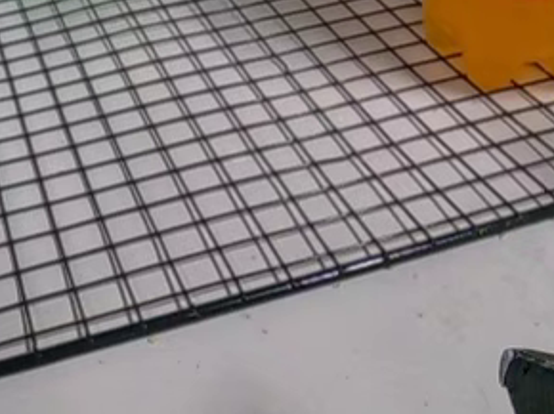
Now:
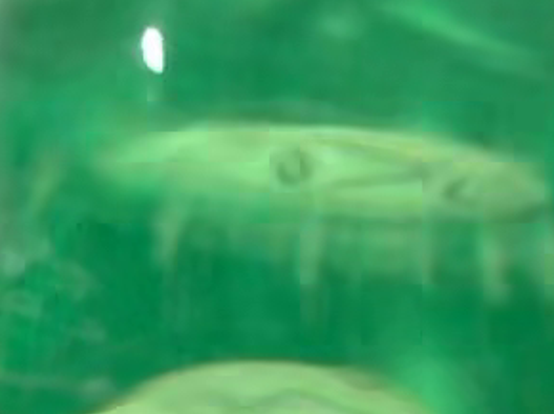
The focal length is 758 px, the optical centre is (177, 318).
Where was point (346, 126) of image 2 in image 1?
out of view
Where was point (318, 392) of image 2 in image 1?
out of view
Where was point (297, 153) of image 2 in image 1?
out of view
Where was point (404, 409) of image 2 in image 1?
out of view
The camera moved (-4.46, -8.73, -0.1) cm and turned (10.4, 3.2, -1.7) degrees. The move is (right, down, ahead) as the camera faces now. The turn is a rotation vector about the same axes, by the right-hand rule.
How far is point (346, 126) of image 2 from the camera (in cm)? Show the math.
Match in image 1: out of view, so can't triangulate
Depth ≈ 5.3 cm
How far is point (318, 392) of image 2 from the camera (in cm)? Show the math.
Match in image 1: out of view, so can't triangulate
Depth ≈ 4.7 cm
